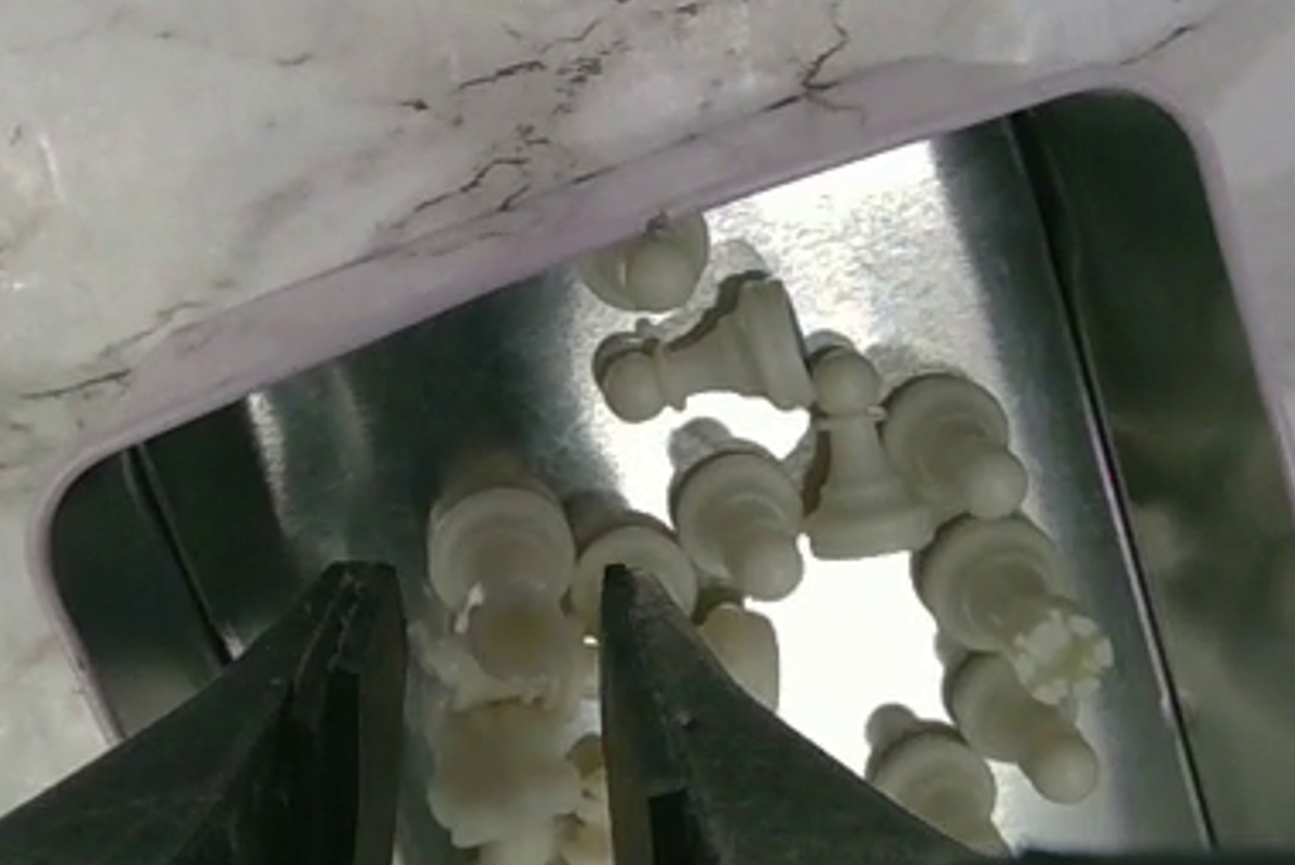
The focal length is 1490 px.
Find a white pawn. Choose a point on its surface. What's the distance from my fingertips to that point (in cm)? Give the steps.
Where the fingertips would meet: at (496, 597), depth ≈ 14.9 cm
White pawn: at (736, 357), depth ≈ 17.4 cm
Forward = object depth − fingertip depth = 17.4 − 14.9 = 2.5 cm
Right of the fingertips ≈ 2.7 cm
Down from the fingertips ≈ -2.5 cm
Distance = √(forward² + right² + down²) = √(2.5² + 2.7² + (-2.5)²) = 4.4 cm
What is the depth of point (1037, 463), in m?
0.191
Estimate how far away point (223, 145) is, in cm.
17.6
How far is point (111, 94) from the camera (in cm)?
17.3
